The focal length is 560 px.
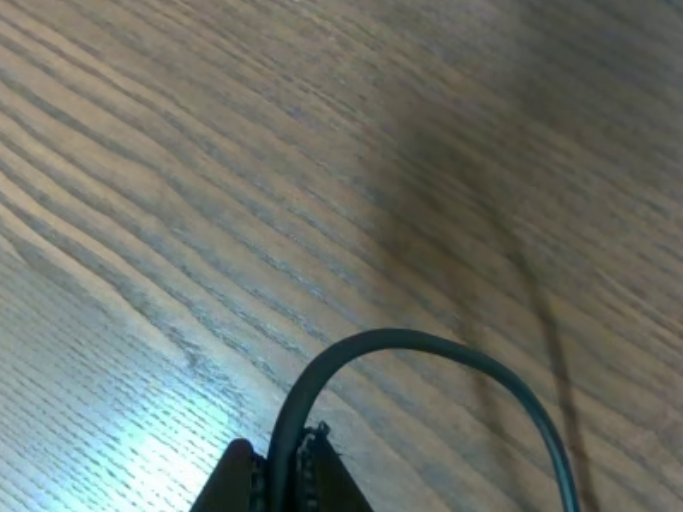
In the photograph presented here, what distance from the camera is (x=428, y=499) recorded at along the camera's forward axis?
7.83 inches

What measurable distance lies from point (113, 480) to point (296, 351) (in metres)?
0.085

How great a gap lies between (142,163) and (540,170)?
14.1 cm

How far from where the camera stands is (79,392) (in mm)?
197

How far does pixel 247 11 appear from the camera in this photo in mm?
202

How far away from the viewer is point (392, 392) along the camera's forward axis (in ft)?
0.654

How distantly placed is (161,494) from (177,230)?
0.098 m

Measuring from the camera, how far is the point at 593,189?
0.663 feet

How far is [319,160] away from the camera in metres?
0.201

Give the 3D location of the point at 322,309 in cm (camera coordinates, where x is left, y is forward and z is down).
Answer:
(0.7, 20.0, 1.9)

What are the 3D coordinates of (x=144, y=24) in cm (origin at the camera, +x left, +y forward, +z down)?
(7.3, 20.1, -8.6)

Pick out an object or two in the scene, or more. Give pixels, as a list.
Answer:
- long black cable (408, 339)

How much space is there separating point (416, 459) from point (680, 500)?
0.295 ft

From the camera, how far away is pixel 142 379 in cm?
19.8

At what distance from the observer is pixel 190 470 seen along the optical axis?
19.7cm
